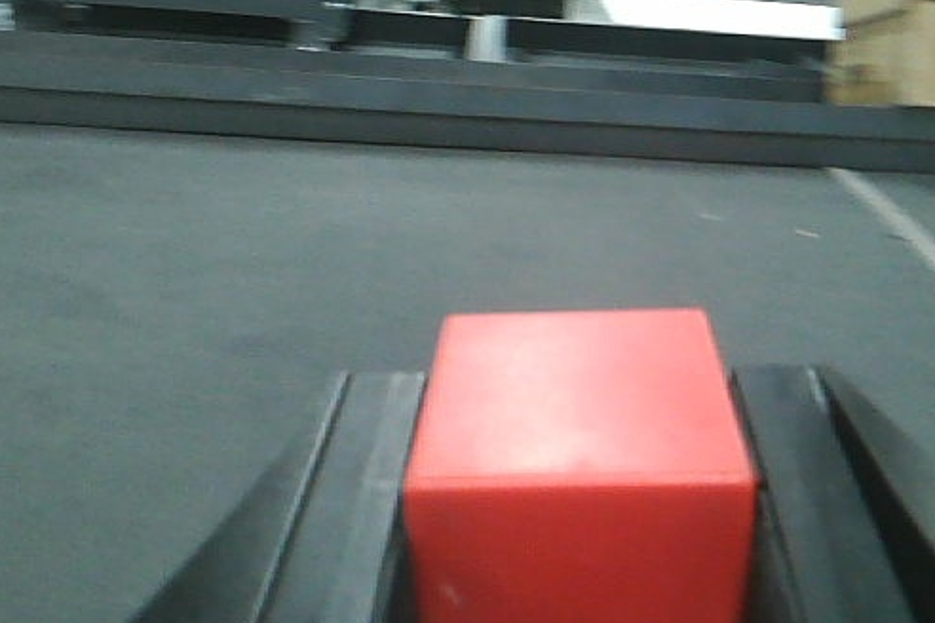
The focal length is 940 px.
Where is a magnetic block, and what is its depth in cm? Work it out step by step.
Location: (578, 481)
Opposite edges: (405, 486), (755, 486)
Apparent span = 755 - 405 = 350 px
True span ~ 3.3 cm
Distance = focal length * true span / apparent span = 940 * 3.3 / 350 = 8.9 cm
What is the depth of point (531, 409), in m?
0.10
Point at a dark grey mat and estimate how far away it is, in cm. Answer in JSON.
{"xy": [248, 285], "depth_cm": 74.2}
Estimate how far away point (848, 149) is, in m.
1.12
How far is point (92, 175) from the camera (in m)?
0.92
